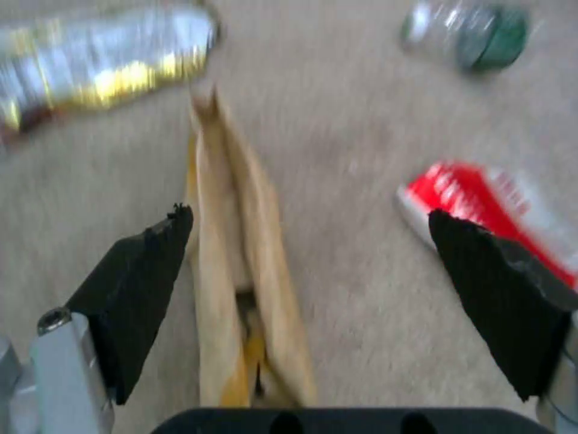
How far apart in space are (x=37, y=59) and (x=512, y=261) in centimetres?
30.3

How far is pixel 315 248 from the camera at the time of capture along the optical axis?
24.6 centimetres

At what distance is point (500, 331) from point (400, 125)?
0.27 metres

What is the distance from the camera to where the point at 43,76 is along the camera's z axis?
216 millimetres

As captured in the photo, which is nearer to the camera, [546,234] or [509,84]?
[546,234]

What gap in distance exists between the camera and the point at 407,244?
0.28m

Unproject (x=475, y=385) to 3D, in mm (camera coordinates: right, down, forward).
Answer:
(159, 108, 247)

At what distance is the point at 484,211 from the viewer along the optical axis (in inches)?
10.68

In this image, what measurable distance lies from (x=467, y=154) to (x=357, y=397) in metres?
0.26

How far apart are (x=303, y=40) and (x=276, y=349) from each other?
0.27 meters

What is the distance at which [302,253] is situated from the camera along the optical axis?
241 mm

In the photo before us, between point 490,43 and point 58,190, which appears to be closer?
point 58,190

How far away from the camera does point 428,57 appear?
39.5 cm

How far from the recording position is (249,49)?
0.990ft

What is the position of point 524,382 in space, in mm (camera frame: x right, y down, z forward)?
(65, 35, 81)

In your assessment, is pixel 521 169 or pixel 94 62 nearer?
pixel 94 62

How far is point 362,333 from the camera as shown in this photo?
0.23 metres
